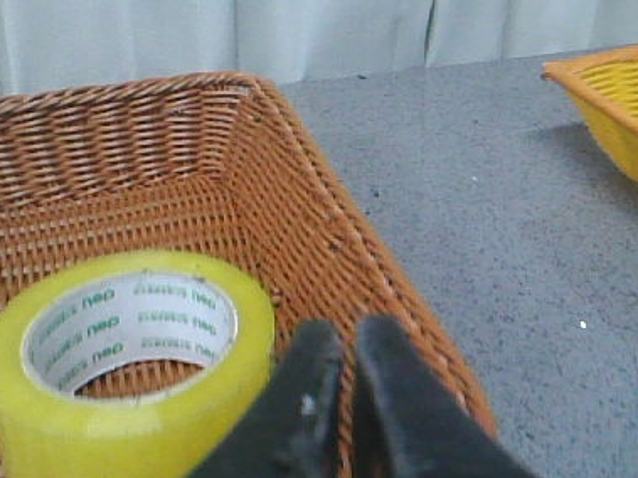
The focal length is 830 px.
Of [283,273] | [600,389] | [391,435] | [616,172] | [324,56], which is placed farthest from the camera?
[324,56]

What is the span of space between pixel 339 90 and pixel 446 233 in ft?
0.706

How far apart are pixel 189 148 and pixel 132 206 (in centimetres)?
5.4

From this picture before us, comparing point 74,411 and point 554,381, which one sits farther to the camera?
point 554,381

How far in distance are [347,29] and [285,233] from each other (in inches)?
11.07

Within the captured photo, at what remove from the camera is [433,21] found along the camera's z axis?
2.249 ft

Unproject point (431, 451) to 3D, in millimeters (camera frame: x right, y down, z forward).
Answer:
(10, 19, 76)

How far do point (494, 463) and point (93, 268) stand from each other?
0.310 m

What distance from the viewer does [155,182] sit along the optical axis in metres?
0.516

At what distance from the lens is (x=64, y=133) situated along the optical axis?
1.635 feet

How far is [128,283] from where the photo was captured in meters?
0.362

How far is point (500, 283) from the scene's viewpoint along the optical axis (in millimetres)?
459

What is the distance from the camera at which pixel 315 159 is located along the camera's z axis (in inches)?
17.11

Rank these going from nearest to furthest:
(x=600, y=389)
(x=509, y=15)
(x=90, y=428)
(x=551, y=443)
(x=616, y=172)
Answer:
(x=90, y=428), (x=551, y=443), (x=600, y=389), (x=616, y=172), (x=509, y=15)

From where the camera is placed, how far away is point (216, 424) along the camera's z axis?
29.6 centimetres

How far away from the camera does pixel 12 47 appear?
61.1 cm

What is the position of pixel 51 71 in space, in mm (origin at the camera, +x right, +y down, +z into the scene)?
(-203, -127, 632)

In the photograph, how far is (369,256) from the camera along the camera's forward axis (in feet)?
1.194

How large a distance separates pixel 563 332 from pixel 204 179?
0.234 m

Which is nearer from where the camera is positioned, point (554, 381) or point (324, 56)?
point (554, 381)

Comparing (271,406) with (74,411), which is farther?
(74,411)

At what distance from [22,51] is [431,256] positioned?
0.348 meters

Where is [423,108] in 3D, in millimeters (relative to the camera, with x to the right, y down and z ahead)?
(82, -102, 642)
